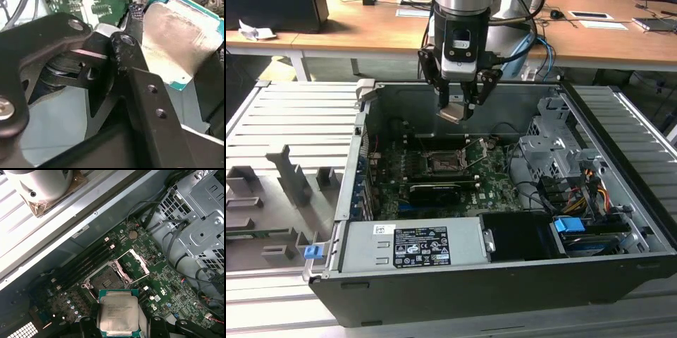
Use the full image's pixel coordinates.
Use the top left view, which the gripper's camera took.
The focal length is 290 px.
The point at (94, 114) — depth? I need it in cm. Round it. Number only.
11
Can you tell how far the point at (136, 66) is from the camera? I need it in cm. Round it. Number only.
10
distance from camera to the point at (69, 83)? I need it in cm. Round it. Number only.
11
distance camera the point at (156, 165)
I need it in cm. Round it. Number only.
6
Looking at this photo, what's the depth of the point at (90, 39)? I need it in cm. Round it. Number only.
11
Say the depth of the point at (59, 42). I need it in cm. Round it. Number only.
9
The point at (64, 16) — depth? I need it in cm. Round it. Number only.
11
